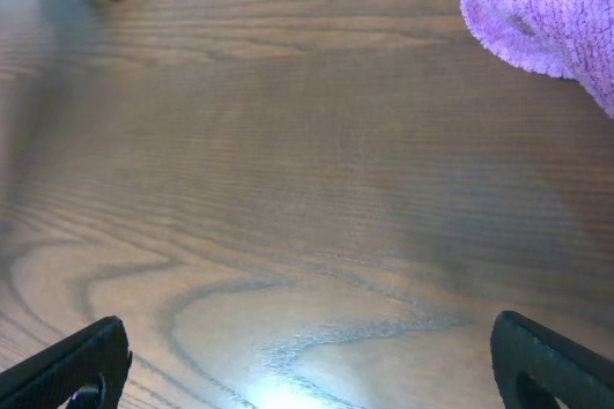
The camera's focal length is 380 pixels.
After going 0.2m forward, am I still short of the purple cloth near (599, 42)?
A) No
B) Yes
A
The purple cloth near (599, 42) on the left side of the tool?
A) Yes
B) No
B
